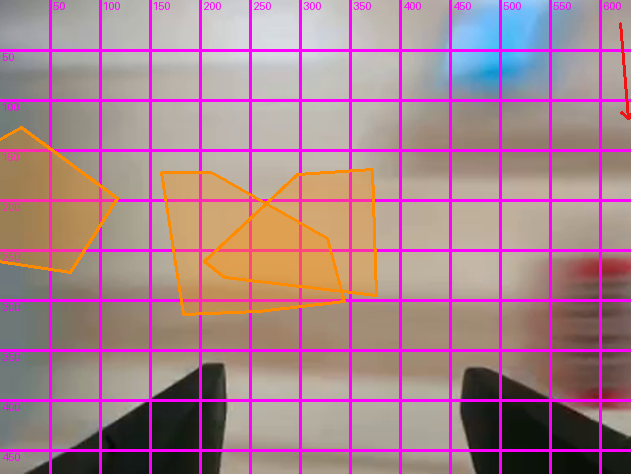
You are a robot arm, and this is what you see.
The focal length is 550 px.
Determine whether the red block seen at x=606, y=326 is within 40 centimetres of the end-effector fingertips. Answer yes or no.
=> Yes
